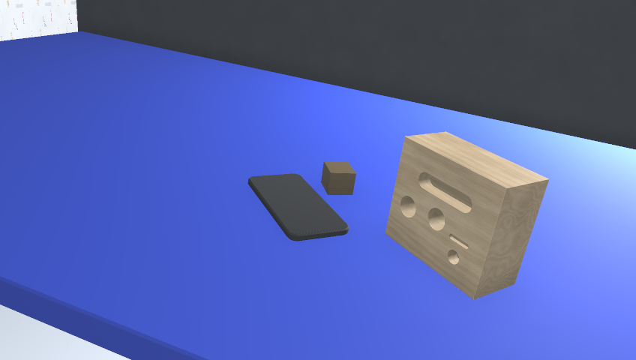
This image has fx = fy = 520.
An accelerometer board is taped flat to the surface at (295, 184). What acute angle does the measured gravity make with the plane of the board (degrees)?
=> 90 deg.
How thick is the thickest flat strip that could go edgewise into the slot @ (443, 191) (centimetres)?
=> 1.7 cm.
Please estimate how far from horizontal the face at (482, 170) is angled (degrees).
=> 0 deg.
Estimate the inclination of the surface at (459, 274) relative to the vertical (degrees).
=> 0 deg.
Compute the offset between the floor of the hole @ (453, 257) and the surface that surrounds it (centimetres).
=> 1.3 cm.
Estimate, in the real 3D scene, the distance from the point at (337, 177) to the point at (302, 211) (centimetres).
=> 8.2 cm.
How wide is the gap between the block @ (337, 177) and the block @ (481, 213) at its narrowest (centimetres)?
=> 9.1 cm.
